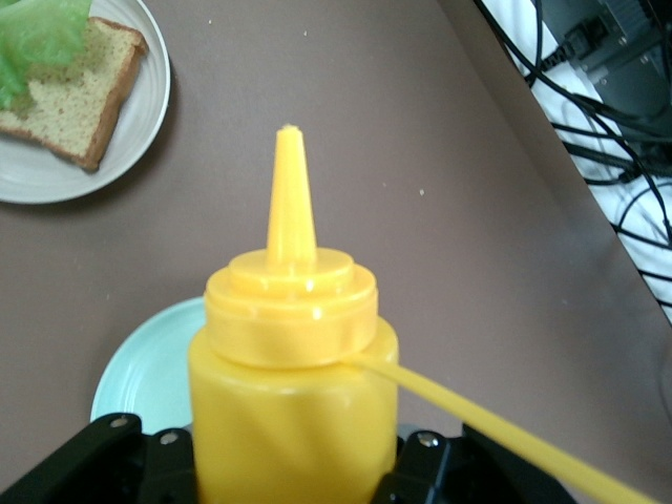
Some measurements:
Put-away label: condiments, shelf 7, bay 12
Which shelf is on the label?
The label says shelf 7.
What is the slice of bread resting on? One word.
Plate
What's the distance to the yellow bottle at (289,390) from the camera position? In cm, please. Number only.
8.1
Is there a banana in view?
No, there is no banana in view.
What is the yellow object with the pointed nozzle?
It is a plastic squeeze bottle.
